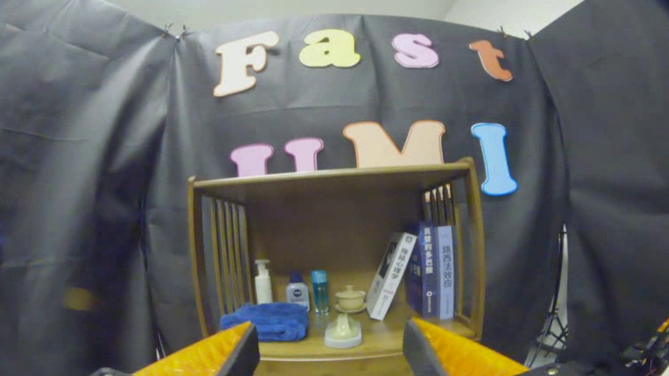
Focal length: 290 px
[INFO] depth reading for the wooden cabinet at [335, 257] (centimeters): 82.2
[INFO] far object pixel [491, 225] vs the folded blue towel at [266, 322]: pixel [491, 225]
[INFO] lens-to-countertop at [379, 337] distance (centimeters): 51.1
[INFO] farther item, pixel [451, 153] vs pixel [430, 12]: pixel [430, 12]
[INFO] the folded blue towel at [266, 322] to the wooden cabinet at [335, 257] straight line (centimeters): 35.1
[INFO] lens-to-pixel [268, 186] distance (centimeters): 57.4
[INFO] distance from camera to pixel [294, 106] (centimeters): 95.4
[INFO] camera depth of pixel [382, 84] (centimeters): 99.2
